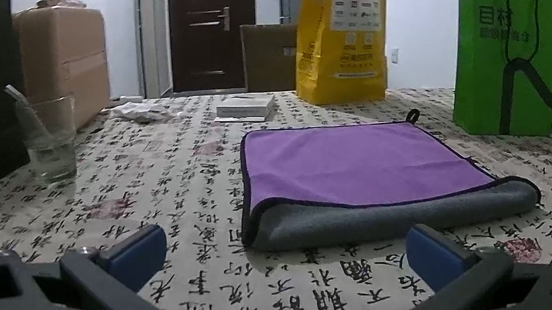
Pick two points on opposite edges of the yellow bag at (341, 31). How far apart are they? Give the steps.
Real size ≈ 19.4 cm
Endpoints: (296, 31), (385, 31)
Size in the image = 385 - 296 = 89 px
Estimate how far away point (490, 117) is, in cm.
56.5
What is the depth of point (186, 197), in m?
0.386
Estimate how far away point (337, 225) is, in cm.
29.7
